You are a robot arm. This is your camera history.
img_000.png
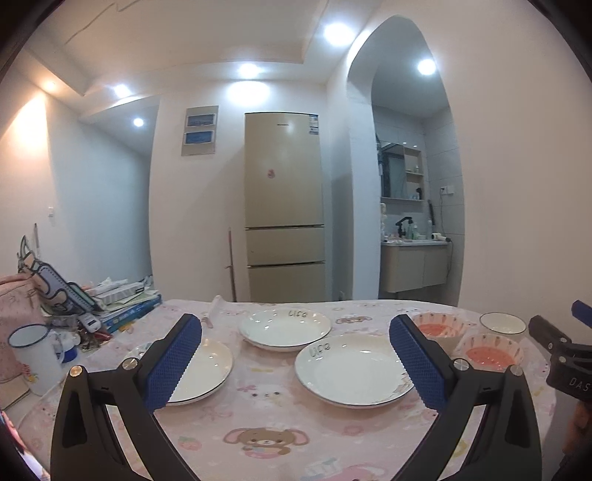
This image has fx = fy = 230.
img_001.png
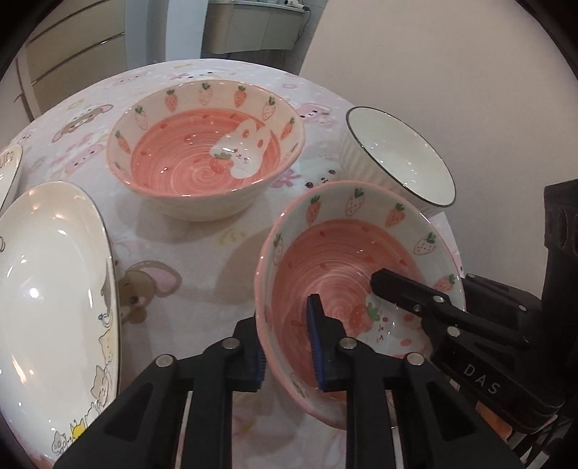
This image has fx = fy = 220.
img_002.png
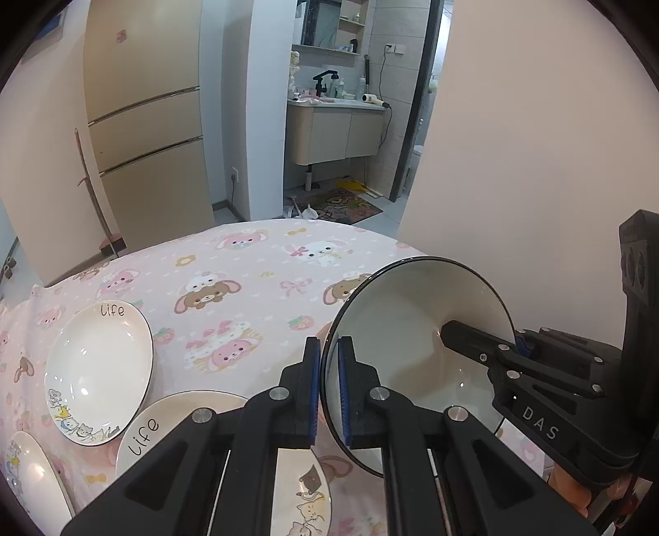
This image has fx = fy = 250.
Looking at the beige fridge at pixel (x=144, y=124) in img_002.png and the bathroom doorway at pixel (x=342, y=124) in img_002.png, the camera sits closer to the beige fridge.
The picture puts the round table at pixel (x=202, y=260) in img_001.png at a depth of 0.13 m.
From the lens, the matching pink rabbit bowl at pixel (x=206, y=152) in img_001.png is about 0.16 m away.
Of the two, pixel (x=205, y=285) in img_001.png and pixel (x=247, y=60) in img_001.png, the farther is pixel (x=247, y=60) in img_001.png.
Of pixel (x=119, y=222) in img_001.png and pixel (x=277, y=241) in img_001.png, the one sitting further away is pixel (x=119, y=222) in img_001.png.
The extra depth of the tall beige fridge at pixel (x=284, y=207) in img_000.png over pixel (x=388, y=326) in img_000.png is 0.95 m.
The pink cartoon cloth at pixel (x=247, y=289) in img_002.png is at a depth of 0.34 m.
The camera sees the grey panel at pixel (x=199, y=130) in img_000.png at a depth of 1.73 m.
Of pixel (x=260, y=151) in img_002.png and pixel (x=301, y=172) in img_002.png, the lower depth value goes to pixel (x=260, y=151) in img_002.png.
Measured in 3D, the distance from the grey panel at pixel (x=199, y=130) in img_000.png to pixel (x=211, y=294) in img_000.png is 1.48 m.
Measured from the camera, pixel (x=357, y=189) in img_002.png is 2.22 m away.
